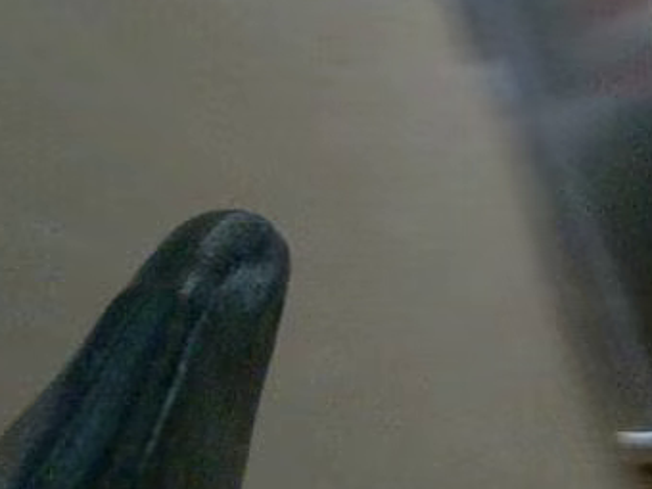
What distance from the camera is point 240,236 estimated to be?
9.2 cm

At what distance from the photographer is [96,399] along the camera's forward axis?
0.218 ft

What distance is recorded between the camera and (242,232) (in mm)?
93

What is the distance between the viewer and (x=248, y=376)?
0.296 ft

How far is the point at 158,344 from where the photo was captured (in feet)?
0.23

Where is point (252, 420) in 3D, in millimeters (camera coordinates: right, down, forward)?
(-8, 20, 93)

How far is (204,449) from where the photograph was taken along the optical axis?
0.245ft

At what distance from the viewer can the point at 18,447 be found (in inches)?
2.59

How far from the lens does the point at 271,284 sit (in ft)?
0.33

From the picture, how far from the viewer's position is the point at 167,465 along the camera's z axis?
0.222ft
